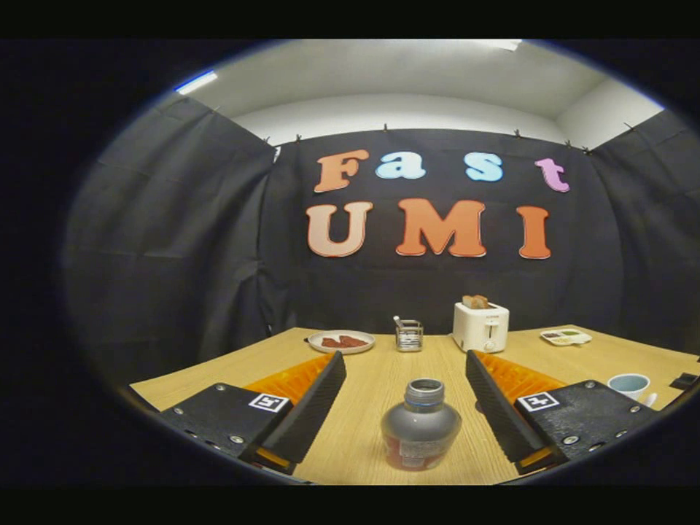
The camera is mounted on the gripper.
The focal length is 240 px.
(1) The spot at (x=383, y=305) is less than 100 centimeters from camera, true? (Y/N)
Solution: Y
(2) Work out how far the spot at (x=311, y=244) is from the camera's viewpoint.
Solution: 90.9 centimeters
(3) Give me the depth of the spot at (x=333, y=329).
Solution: 87.0 centimeters
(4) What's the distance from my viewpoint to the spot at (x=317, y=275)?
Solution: 89.9 centimeters
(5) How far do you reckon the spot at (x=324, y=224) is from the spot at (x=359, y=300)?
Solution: 35.1 centimeters
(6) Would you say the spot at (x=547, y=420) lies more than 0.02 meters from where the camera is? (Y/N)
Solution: Y
